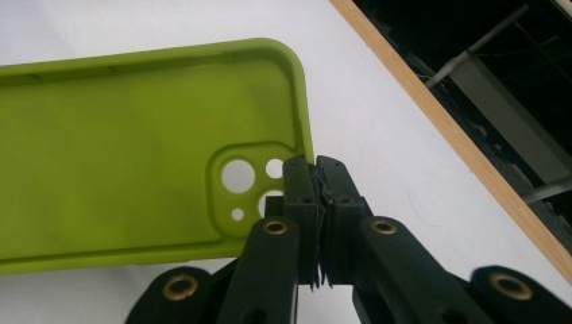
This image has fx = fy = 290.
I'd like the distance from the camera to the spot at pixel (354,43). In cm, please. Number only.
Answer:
36.2
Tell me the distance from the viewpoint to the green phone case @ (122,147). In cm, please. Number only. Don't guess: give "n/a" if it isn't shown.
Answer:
9.4
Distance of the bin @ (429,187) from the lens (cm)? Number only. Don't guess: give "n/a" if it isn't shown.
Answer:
n/a
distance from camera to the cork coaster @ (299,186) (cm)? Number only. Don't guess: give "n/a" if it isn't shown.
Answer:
n/a
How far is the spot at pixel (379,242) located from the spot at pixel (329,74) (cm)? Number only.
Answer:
27.0
